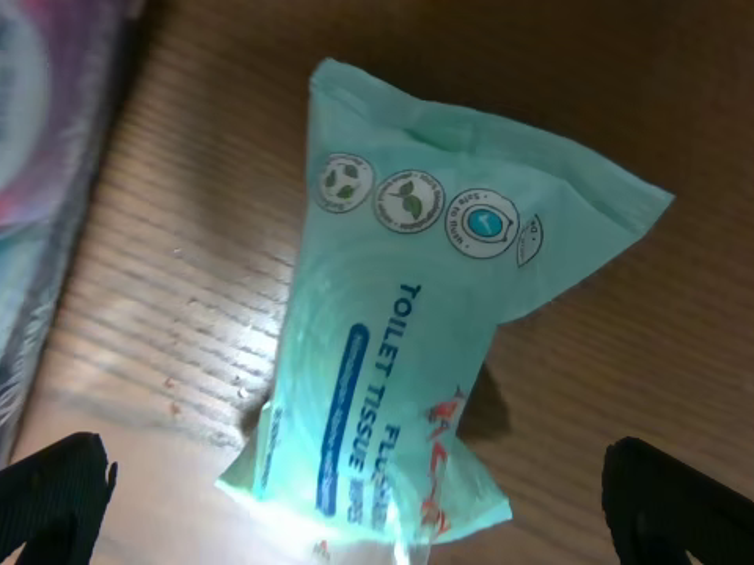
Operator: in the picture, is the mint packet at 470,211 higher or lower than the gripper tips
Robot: Higher.
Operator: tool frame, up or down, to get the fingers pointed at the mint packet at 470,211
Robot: Up.
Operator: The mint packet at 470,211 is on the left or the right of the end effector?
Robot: Right.
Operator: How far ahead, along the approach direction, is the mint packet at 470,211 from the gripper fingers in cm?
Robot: About 3.0 cm.
